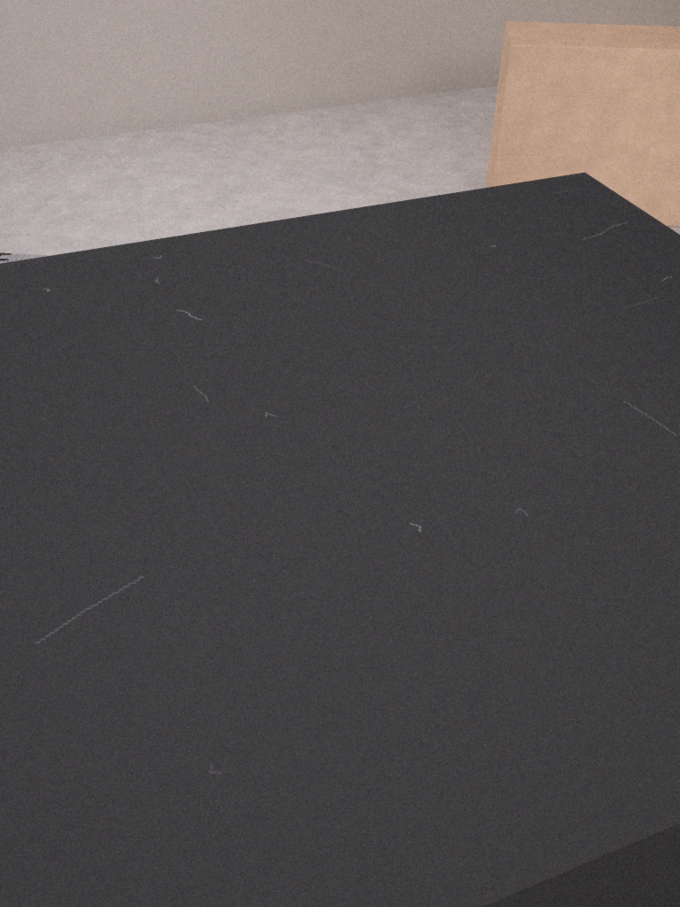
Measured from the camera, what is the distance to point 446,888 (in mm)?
104

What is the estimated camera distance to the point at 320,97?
2.889 m

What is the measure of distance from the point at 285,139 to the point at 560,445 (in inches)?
106.92

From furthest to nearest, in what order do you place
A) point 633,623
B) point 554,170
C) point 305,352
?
point 554,170 > point 305,352 > point 633,623

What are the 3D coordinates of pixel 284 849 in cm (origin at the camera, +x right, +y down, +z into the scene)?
(-0.7, 5.1, 10.7)

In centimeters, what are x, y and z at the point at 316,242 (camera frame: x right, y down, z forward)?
(-0.7, -6.0, 23.8)

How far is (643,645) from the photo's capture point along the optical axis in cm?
13.2

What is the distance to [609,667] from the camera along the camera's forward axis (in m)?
0.129

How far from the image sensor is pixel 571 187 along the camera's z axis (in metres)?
0.268

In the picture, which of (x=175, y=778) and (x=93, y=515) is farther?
(x=93, y=515)

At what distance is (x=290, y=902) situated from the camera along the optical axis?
103 mm

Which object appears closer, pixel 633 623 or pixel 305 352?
pixel 633 623

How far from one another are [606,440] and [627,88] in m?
2.125

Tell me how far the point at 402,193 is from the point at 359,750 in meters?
2.388

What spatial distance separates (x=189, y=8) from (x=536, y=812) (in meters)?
2.874

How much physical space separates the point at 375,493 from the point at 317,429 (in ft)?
0.074

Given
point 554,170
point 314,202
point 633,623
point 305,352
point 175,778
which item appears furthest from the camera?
point 314,202

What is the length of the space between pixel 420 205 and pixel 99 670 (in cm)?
18.1

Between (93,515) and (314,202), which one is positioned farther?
(314,202)

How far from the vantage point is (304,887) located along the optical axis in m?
0.104

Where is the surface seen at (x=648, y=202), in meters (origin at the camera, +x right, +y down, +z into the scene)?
(0.806, -0.656, 2.175)

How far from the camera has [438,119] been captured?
2.837 meters

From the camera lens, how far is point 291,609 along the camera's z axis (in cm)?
13.7
